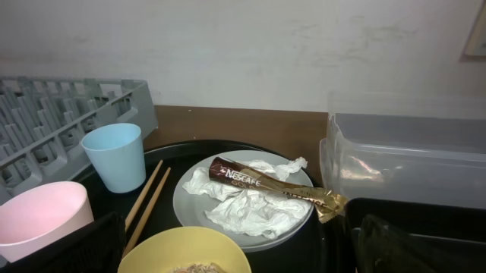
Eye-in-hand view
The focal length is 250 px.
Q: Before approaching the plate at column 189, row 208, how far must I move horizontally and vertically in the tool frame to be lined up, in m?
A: left: 0.069, then down: 0.152
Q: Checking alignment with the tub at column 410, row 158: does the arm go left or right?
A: right
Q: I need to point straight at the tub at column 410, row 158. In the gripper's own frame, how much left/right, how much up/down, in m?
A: right: 0.182, then down: 0.061
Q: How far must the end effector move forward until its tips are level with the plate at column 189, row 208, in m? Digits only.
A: 0.184
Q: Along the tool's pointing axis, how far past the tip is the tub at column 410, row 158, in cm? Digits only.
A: 15.9
